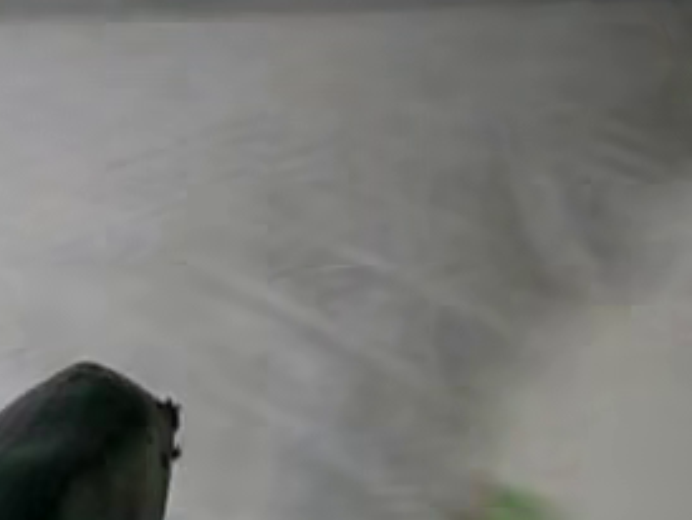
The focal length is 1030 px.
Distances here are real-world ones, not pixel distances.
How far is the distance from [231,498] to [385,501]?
9.1 centimetres

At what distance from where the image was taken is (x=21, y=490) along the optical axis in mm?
73

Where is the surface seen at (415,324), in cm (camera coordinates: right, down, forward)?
(5.0, 4.9, 76.1)

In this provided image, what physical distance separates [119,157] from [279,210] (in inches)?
7.84

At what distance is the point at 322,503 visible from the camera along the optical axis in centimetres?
59.6

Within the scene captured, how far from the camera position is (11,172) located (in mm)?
1006

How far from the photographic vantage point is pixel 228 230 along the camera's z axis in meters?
0.893

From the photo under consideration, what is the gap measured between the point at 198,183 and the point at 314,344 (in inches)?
11.17

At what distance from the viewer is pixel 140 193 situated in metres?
0.959

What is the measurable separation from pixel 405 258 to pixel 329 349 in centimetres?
13.6

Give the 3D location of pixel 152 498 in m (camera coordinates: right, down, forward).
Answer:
(-0.018, 0.023, 0.098)

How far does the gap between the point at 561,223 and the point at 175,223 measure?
329mm

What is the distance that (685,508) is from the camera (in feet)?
1.207

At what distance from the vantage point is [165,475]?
0.102 metres

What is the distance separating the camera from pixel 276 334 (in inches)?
29.74

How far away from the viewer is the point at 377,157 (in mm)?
1004

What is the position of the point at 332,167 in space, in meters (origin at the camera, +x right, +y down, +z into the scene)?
(-0.013, -0.083, 0.986)
